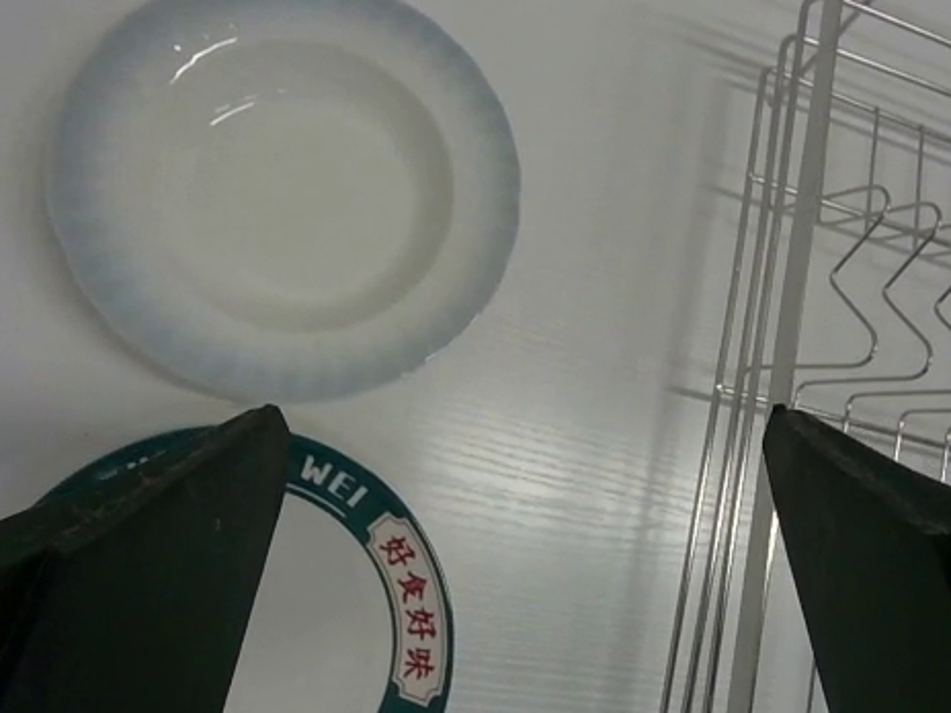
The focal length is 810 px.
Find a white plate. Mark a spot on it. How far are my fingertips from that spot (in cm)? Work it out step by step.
Where the fingertips would meet: at (522, 425), depth: about 14.9 cm
White plate: at (285, 179), depth: about 34.3 cm
Ahead = object depth - fingertip depth = 34.3 - 14.9 = 19.4 cm
Right of the fingertips: about -11.0 cm
Down from the fingertips: about -8.1 cm
Total distance = sqrt(ahead^2 + right^2 + down^2) = sqrt(19.4^2 + (-11.0)^2 + (-8.1)^2) = 23.7 cm
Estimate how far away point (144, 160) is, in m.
0.321
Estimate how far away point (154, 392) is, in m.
0.315
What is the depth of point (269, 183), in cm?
34.0
